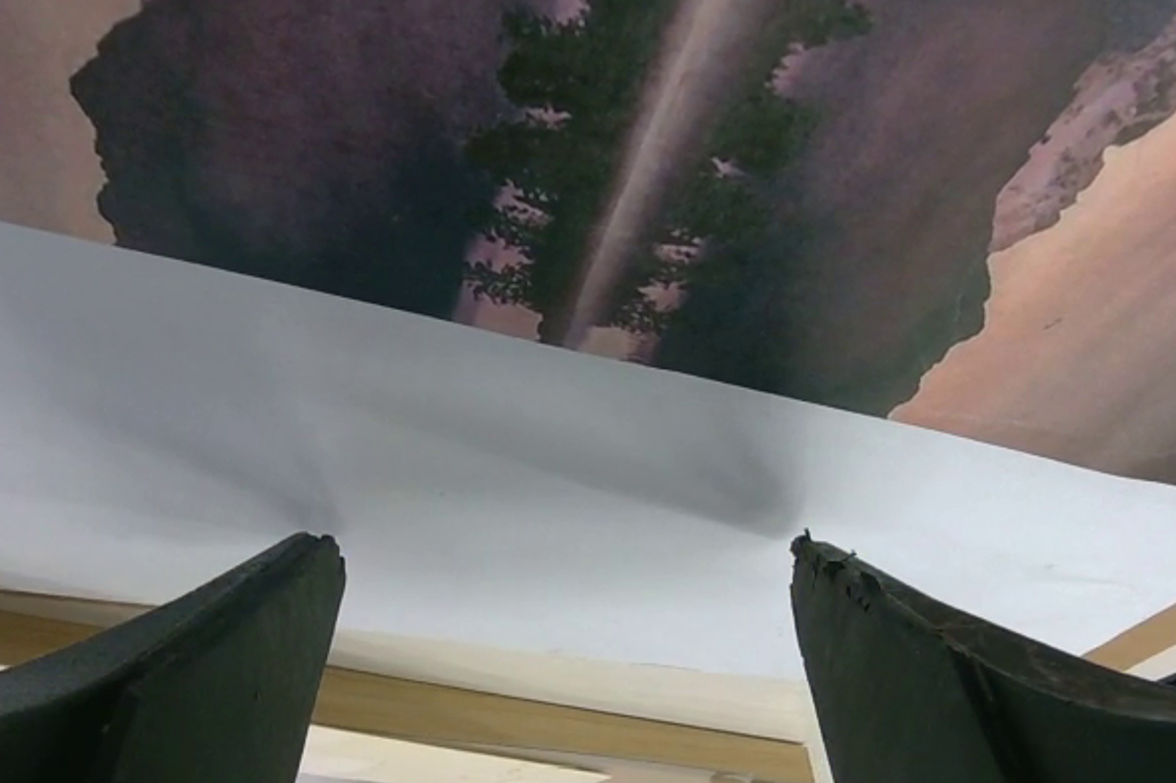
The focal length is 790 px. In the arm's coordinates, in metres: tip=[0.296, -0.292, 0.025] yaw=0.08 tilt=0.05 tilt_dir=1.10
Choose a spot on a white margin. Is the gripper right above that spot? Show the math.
White margin: pixel (540, 508)
Where the gripper would land: (562, 521)
Error right in the image ≈ -0.005 m
Error up in the image ≈ 0.004 m
Image right, in the arm's axes = (cos(yaw), sin(yaw)) = (cos(0.08), sin(0.08)) = (0.997, 0.080)
Image up, in the arm's axes = (-sin(yaw), cos(yaw)) = (-0.080, 0.997)
Move = error right × image right + error up × image up = -0.005 × (0.997, 0.080) + 0.004 × (-0.080, 0.997) = (-0.005, 0.004) m
Goal = tip + move = (0.296, -0.292) + (-0.005, 0.004) = (0.291, -0.288) m
Distance to move = √((-0.005)² + 0.004²) = 0.006 m
Lined up (within 0.02 m)? 0.006 < 0.02, so yes
